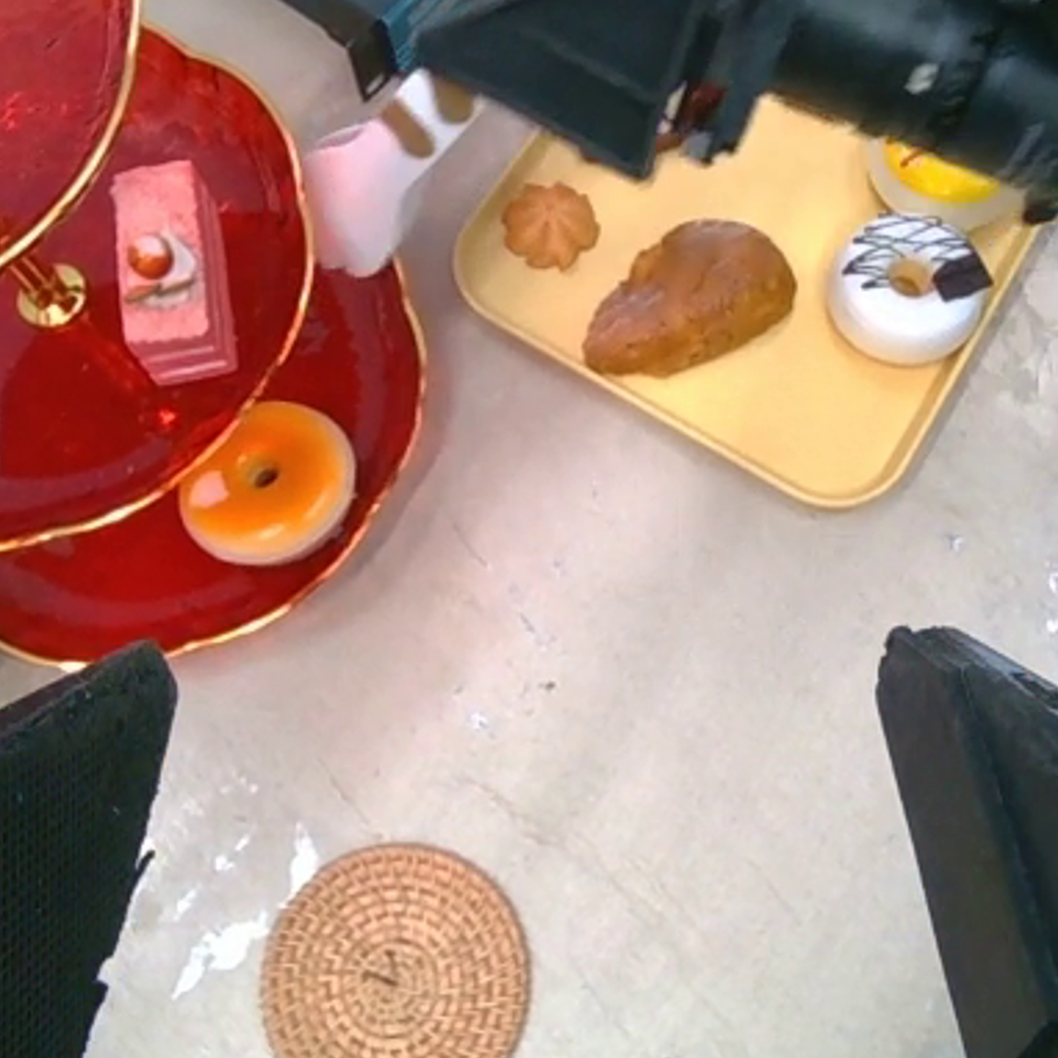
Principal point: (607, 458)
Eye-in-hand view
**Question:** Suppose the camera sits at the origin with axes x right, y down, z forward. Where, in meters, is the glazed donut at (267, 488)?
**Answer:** (-0.134, 0.012, 0.467)

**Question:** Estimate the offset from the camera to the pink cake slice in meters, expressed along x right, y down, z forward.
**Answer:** (-0.141, -0.074, 0.381)

